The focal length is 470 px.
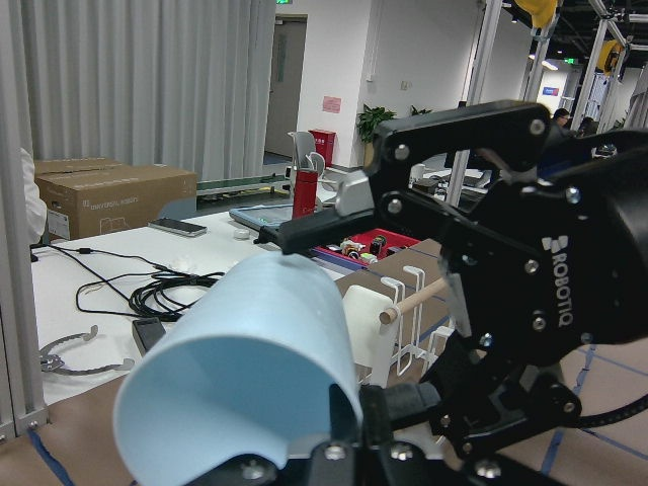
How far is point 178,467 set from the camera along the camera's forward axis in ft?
0.502

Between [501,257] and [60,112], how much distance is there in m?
3.712

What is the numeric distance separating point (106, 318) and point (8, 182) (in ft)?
1.733

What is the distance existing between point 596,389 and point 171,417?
75.1 cm

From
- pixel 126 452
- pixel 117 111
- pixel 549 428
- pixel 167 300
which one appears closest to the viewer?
pixel 126 452

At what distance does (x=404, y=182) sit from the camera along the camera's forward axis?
0.166 metres

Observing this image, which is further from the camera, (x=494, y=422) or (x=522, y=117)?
(x=494, y=422)

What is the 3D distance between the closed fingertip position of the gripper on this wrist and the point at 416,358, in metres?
0.603

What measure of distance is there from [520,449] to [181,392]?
543mm

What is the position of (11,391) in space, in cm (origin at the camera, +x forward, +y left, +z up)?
(46.7, 31.5, -14.6)

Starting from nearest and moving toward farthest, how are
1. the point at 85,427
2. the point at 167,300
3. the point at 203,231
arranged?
the point at 85,427 < the point at 167,300 < the point at 203,231

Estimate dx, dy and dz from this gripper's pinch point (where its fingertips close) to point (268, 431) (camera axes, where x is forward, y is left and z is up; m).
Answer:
(0.016, 0.034, -0.013)

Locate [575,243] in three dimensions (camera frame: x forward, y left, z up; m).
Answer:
(0.173, -0.092, 0.001)

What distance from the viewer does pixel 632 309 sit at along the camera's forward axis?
166 mm

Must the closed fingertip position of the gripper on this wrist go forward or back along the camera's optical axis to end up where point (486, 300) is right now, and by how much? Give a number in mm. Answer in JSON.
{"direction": "forward", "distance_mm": 21}

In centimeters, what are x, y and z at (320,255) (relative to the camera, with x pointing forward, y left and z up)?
(129.0, 1.7, -2.9)

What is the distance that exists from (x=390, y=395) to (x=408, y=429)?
0.017 m

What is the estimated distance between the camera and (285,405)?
18.4 centimetres

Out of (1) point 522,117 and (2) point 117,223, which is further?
(2) point 117,223

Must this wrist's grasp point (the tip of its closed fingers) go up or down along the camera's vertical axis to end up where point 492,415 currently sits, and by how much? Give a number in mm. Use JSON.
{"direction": "down", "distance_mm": 19}

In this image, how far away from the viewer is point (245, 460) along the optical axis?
0.349 ft

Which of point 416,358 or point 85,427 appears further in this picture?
point 416,358

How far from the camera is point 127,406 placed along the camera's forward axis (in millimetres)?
147

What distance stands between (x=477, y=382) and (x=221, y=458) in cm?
10.9

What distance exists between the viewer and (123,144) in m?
3.672

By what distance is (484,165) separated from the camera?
0.583 feet

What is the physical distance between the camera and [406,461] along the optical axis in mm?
110
